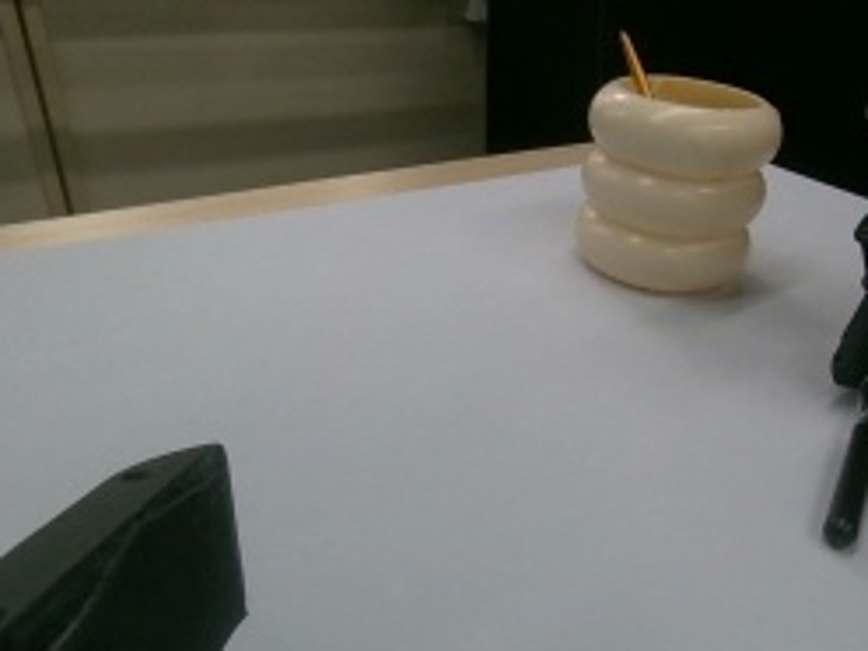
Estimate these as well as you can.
Edge to edge, the cup spans 10.1 centimeters.
The distance from the camera to the cup comes out to 37.2 centimeters.
